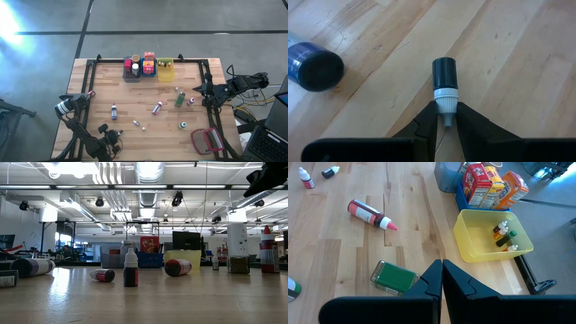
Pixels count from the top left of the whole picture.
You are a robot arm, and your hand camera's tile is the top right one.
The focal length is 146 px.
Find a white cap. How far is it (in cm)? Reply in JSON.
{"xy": [446, 104], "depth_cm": 9.9}
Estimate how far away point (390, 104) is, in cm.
11.9
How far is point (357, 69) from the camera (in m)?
0.13
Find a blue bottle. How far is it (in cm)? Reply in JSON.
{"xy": [315, 65], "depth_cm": 10.7}
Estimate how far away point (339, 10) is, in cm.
15.6
